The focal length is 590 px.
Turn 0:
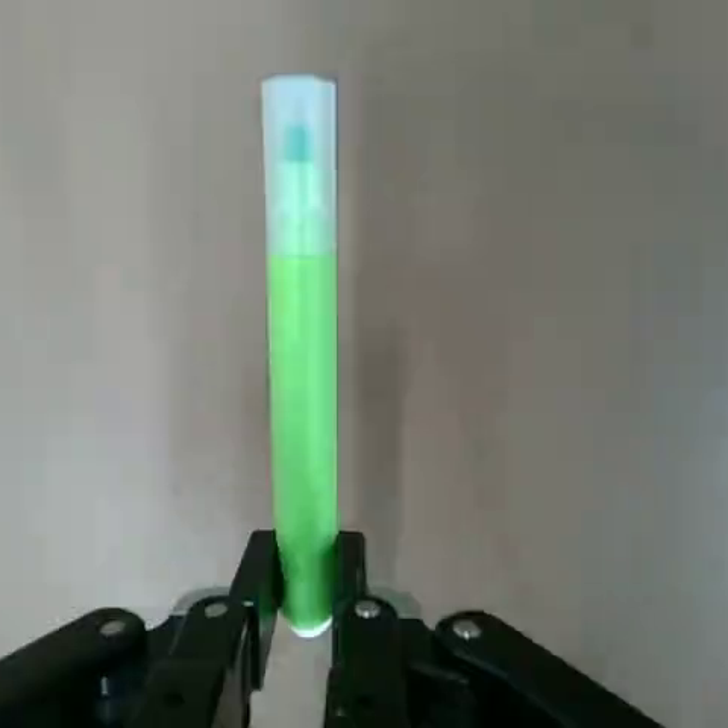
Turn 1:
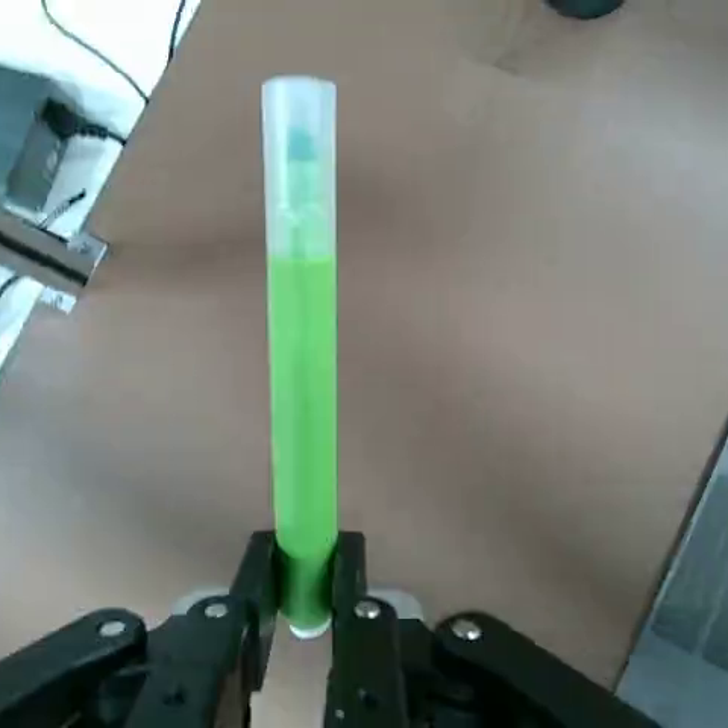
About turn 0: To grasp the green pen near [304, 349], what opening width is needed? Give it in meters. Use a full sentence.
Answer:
The green pen near [304, 349] is roughly 0.015 m across.
